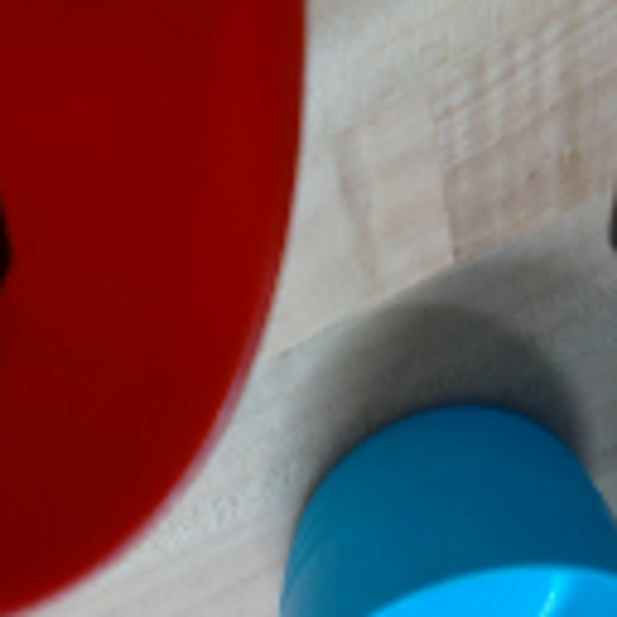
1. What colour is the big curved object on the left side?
The big curved object on the left is deep red.
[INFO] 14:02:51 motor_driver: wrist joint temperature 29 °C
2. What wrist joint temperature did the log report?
The log reported a wrist joint temperature of 29 °C.
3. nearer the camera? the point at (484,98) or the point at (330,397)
the point at (484,98)
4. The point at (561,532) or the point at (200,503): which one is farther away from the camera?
the point at (200,503)
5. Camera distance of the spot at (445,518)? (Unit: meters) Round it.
approximately 0.12 m
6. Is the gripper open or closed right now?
I can't tell whether it's open or closed, because the gripper's fingers aren't clearly visible in this photo.
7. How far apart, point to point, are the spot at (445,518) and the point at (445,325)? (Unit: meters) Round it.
approximately 0.03 m
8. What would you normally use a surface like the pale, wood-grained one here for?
Setting things down and working on
